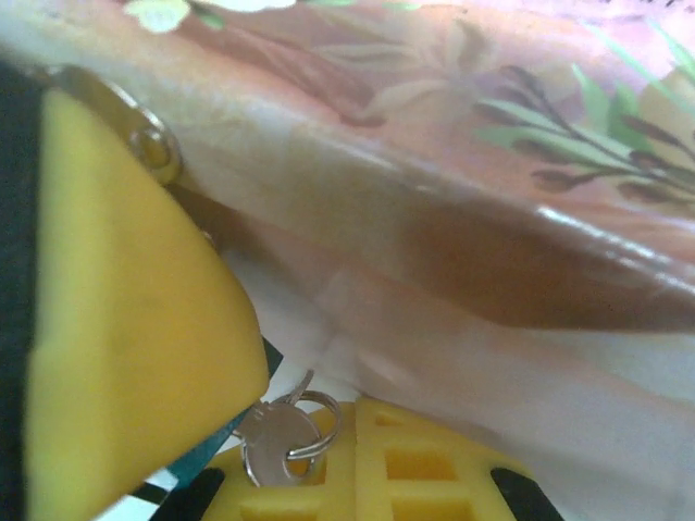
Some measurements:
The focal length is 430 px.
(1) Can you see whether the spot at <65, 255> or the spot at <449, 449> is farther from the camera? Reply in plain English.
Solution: Comparing the spot at <449, 449> and the spot at <65, 255>, the more distant object is the spot at <449, 449>.
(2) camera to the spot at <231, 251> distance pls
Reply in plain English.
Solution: The distance from the camera to the spot at <231, 251> is 2.6 inches.
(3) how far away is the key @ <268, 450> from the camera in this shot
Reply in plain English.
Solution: The depth at the key @ <268, 450> is 2.8 inches.
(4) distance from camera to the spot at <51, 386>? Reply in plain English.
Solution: The spot at <51, 386> is at a depth of 1.1 inches.
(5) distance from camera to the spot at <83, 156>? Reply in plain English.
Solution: The photo places the spot at <83, 156> at a depth of 1.4 inches.
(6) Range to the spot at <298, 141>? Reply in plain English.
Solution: The spot at <298, 141> is at a depth of 1.8 inches.
